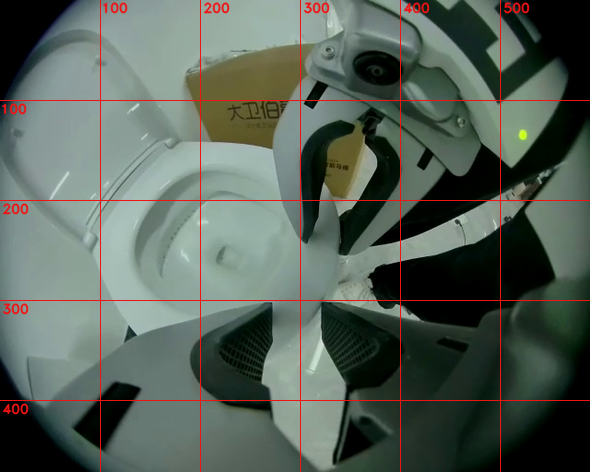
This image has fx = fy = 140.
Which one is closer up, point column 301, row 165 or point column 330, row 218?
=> point column 301, row 165
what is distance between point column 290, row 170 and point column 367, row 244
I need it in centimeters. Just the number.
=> 8.1
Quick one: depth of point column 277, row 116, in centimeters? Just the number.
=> 45.6
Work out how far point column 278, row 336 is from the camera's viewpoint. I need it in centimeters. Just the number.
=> 9.4
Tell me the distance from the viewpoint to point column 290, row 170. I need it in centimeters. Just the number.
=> 8.6
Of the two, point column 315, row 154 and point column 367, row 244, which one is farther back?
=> point column 367, row 244
